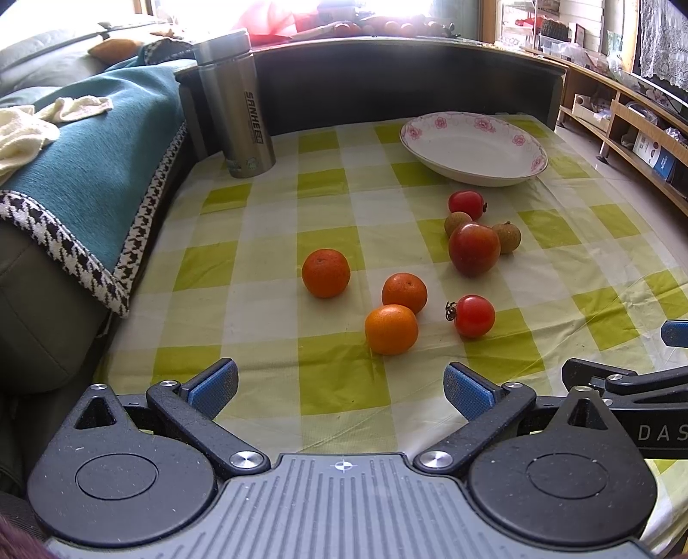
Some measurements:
Depth estimate for the spot at (x=573, y=307), please.
(a) 68.9cm
(b) 20.8cm
(c) 37.8cm
(d) 11.4cm
b
When you look at this photo, can you tell me which of the two, the spot at (x=154, y=240) or the spot at (x=158, y=364), is positioned farther away from the camera that took it?
(a) the spot at (x=158, y=364)
(b) the spot at (x=154, y=240)
b
What is the distance between the spot at (x=154, y=240) and the spot at (x=594, y=212), measured point to point?
(a) 147.2cm
(b) 254.2cm
(c) 49.4cm
(d) 85.2cm
c
From this vantage point, how far off is the spot at (x=585, y=311)?
(a) 20.3cm
(b) 11.0cm
a
